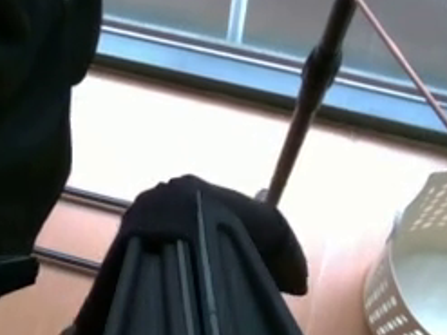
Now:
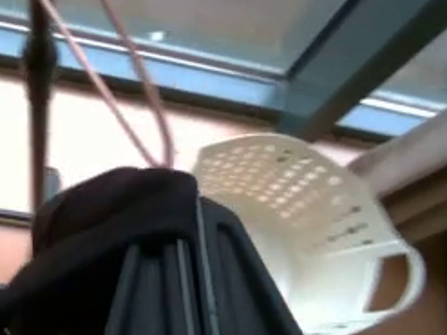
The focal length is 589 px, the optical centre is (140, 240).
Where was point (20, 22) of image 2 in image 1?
[246, 58]
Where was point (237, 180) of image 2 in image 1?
out of view
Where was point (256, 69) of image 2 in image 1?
out of view
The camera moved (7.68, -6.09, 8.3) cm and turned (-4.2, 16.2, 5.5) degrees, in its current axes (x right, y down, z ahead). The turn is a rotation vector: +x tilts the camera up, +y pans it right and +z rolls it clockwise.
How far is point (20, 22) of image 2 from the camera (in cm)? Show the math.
Same point in image 1: (246, 58)
Lens distortion: small
Corrected for the turn = (246, 58) rotated by (4.2, -16.2, -5.5) degrees = (58, 9)
Shift in x = 58 − 20 = 38 px
Pixels from centre = 58 − 140 = -82 px
Depth = (focal length × move right − pixels from centre × move ahead) / shift = (589 × 7.68 − (-82) × 8.3) / 38 = (4523.52 − (-680.6)) / 38 = 5204.12 / 38 = 137.0 cm
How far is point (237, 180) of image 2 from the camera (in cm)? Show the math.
Same point in image 1: out of view, so can't triangulate
Depth by eye ≈ 121.1 cm
